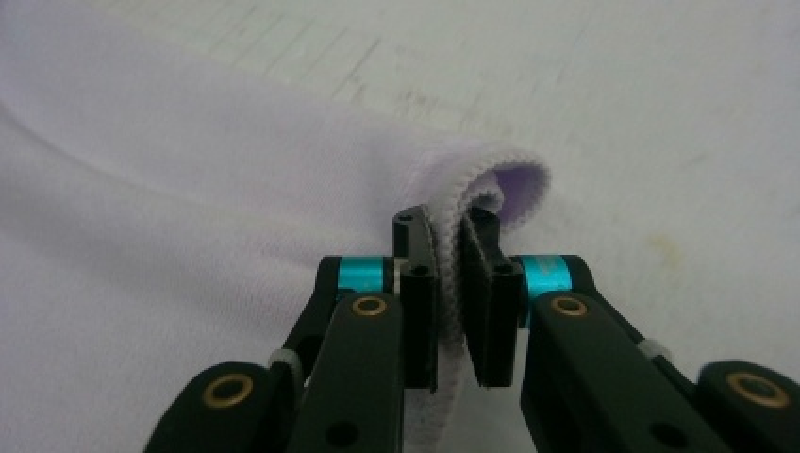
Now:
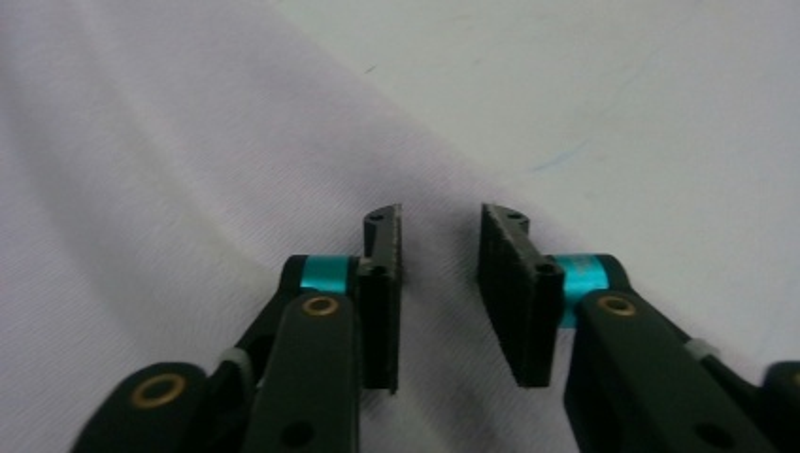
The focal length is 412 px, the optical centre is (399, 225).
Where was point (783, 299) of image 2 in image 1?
out of view
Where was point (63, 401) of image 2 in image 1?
[214, 106]
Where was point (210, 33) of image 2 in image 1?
out of view
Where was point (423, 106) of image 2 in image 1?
out of view
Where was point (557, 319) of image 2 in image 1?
on the gripper
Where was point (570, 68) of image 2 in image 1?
out of view
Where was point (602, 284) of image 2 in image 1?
on the gripper
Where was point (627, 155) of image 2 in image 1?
out of view
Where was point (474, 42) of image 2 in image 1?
out of view
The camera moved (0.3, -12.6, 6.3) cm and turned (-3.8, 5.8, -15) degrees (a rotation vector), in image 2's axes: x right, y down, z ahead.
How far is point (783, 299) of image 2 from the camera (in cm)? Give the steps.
Same point in image 1: out of view, so can't triangulate
Depth by eye ≈ 11.6 cm
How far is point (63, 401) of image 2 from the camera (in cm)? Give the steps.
Same point in image 1: (214, 106)
Lens distortion: small
Without the rotation = (214, 106) rotated by (3.8, -5.8, 15) degrees = (201, 16)
Disparity in y = 16 - 401 = -385 px
Pixels from centre = 16 - 225 = -209 px
Depth = (focal length · move down - pixels from centre · move ahead) / disparity = (412 · (-12.6) - (-209) · 6.3) / (-385) = (-5191.2 - (-1316.7)) / (-385) = -3874.5 / (-385) = 10.1 cm
